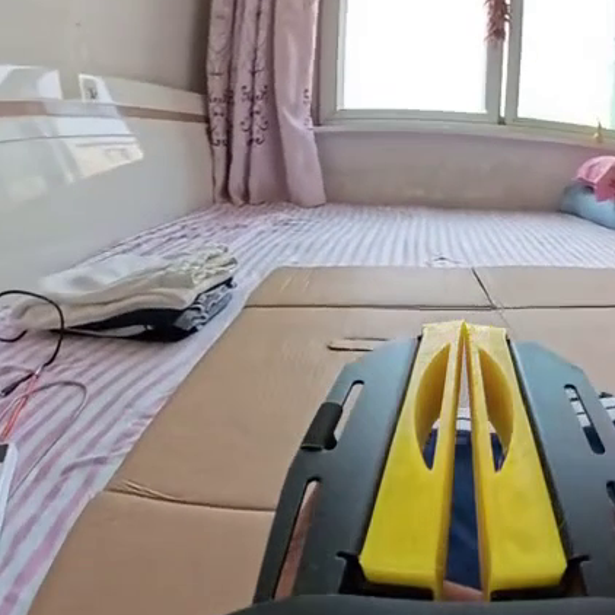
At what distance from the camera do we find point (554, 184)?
9.223 feet

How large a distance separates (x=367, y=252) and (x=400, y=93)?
2160 mm

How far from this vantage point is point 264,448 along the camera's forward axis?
26.72 inches

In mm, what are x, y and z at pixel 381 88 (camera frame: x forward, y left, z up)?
(3234, -521, 1881)

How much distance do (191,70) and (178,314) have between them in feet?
8.276

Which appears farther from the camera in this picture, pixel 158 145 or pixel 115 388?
pixel 158 145

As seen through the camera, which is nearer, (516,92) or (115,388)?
(115,388)

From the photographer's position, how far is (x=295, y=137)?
296.8 centimetres

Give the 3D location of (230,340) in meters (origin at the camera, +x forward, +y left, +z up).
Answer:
(1.081, 0.200, -0.082)

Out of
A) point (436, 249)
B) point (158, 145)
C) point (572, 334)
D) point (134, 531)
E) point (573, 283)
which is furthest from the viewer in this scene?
point (158, 145)

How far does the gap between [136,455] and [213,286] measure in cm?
64.6

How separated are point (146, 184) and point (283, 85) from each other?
1.277 metres

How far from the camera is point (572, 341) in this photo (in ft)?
2.795

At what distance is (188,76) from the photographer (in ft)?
9.261

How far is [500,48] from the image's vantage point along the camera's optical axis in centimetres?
285.5

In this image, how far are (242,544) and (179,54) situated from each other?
3.134 meters

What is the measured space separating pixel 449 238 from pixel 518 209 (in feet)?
4.444

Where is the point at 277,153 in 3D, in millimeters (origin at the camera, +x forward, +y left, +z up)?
(3101, 273, 1161)

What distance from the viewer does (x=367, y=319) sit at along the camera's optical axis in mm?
1107

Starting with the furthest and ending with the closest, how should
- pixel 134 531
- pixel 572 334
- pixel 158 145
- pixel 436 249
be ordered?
pixel 158 145, pixel 436 249, pixel 572 334, pixel 134 531

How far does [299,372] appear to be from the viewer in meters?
0.897

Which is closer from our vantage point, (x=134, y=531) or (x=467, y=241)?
(x=134, y=531)

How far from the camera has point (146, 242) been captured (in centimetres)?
207.8
